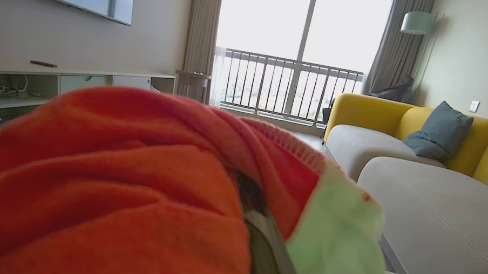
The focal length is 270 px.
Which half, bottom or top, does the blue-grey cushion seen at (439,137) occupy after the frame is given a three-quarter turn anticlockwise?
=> bottom
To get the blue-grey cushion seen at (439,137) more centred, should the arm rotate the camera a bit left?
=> no
